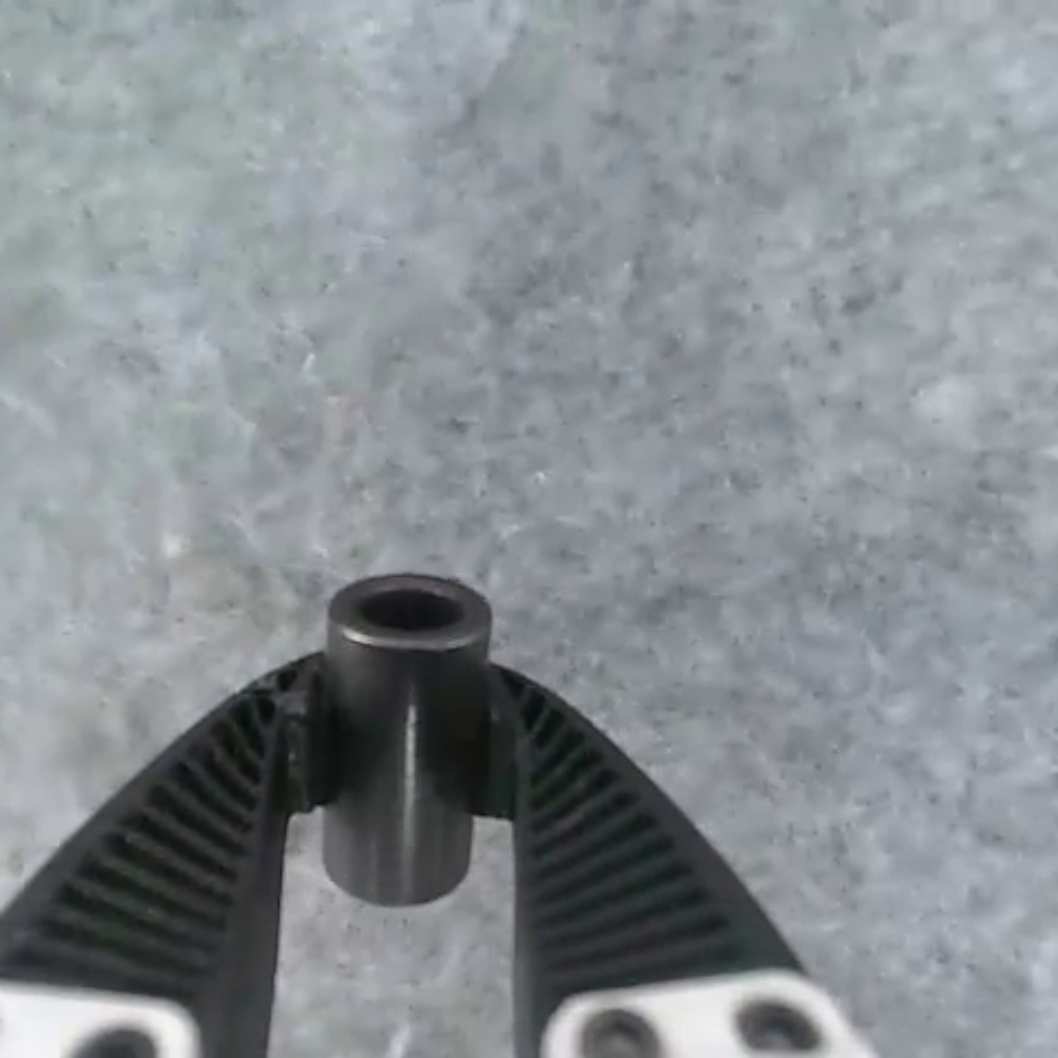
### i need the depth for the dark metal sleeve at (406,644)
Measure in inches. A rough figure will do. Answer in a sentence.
The estimated depth of the dark metal sleeve at (406,644) from the camera is 4 inches.

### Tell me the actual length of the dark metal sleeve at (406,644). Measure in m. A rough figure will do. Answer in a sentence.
A ruler laid along the dark metal sleeve at (406,644) would read about 0.04 meters.

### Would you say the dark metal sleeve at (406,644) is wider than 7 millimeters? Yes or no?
yes

